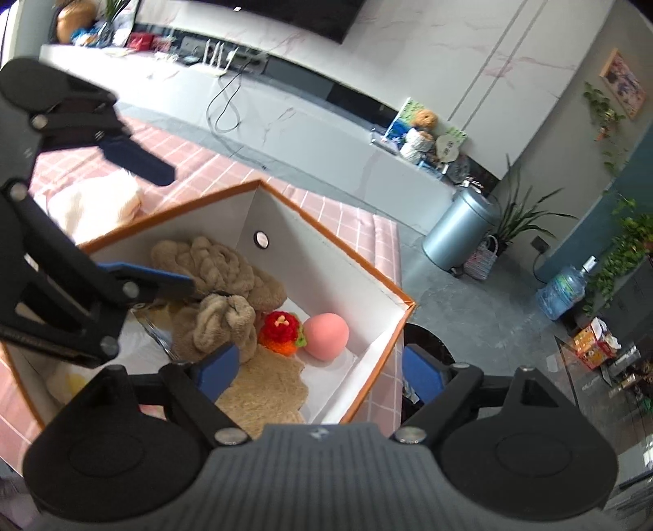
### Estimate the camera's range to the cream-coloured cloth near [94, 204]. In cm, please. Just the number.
31.6

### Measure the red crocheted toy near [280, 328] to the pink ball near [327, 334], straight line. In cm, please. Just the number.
5.2

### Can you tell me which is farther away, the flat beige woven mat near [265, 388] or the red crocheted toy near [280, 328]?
red crocheted toy

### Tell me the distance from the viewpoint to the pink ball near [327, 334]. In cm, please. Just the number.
30.7

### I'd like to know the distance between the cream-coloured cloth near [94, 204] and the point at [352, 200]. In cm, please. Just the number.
134.0

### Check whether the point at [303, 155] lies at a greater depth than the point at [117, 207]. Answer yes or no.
yes

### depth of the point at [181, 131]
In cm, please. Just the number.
133.9

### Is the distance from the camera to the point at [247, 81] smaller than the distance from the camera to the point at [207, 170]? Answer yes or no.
no

